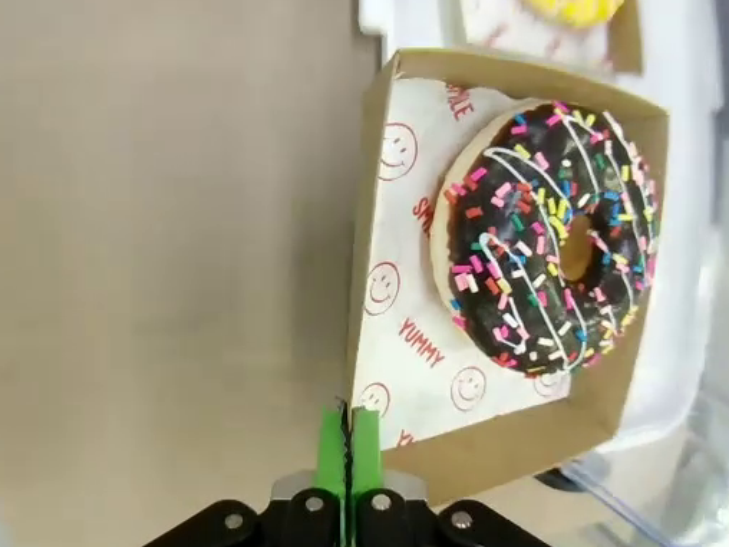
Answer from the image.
**Question:** Need depth of point [349, 155] from the camera.
A. 47.7 cm
B. 30.5 cm
C. 19.5 cm
D. 12.5 cm
**Answer:** B. 30.5 cm

**Question:** Need depth of point [224, 45] from the camera.
A. 18.2 cm
B. 27.5 cm
**Answer:** B. 27.5 cm

**Question:** Need depth of point [316, 173] from the camera.
A. 30.1 cm
B. 16.6 cm
**Answer:** A. 30.1 cm

**Question:** Need depth of point [533, 491] from the camera.
A. 37.6 cm
B. 21.0 cm
C. 67.4 cm
D. 120.6 cm
**Answer:** A. 37.6 cm

**Question:** Need depth of point [75, 484] from the camera.
A. 7.9 cm
B. 15.1 cm
C. 4.1 cm
D. 29.0 cm
**Answer:** D. 29.0 cm

**Question:** Need depth of point [680, 9] from the camera.
A. 34.5 cm
B. 58.1 cm
**Answer:** A. 34.5 cm

**Question:** How long would a straight line from point [261, 412] to point [680, 9] be?
A. 46.0 cm
B. 14.0 cm
C. 83.4 cm
D. 25.4 cm
**Answer:** A. 46.0 cm

